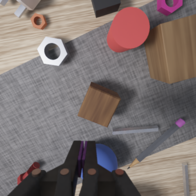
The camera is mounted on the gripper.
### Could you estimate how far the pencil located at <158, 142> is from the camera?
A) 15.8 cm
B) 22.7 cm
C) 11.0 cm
B) 22.7 cm

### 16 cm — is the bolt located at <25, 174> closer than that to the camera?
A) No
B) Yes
A) No

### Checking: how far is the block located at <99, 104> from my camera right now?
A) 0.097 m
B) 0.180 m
B) 0.180 m

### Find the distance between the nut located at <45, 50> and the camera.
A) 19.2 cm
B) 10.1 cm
A) 19.2 cm

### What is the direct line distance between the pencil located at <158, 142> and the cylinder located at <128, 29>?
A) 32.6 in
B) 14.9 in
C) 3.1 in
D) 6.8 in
D) 6.8 in

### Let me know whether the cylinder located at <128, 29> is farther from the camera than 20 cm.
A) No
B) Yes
A) No

